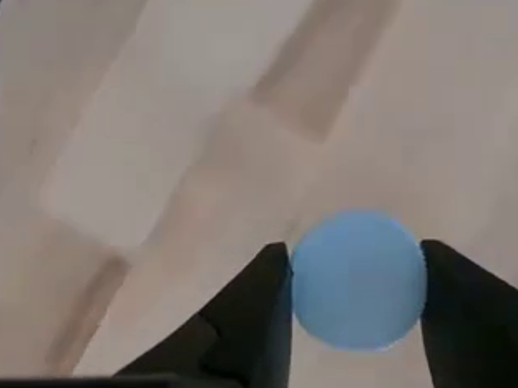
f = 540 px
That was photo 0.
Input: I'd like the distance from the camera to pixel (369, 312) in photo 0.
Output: 3.8 in.
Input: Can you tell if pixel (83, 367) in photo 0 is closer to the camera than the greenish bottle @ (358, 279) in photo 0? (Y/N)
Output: N.
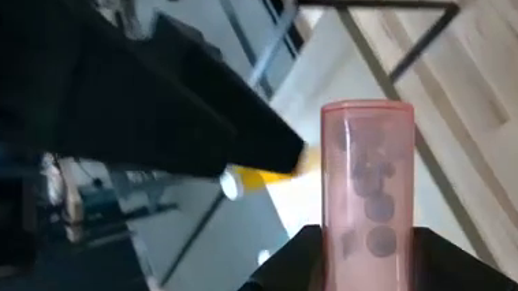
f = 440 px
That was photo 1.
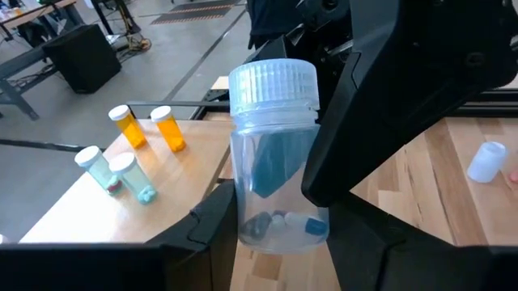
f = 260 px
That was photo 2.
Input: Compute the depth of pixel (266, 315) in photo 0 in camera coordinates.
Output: 2.9 in.
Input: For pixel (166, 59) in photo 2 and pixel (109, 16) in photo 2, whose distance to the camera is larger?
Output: Pixel (109, 16) in photo 2.
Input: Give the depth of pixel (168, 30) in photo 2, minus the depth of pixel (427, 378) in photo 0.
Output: 158.4 in.
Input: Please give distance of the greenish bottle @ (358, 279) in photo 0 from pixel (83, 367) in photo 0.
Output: 5.4 in.
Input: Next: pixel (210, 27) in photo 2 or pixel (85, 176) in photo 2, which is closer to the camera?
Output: Pixel (85, 176) in photo 2.
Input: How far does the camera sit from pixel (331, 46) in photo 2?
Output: 6.6 in.
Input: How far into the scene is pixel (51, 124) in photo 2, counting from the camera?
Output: 102.8 in.
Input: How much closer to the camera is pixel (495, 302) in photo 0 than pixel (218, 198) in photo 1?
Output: 121.5 in.
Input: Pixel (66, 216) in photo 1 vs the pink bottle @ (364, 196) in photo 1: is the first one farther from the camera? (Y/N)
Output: Y.
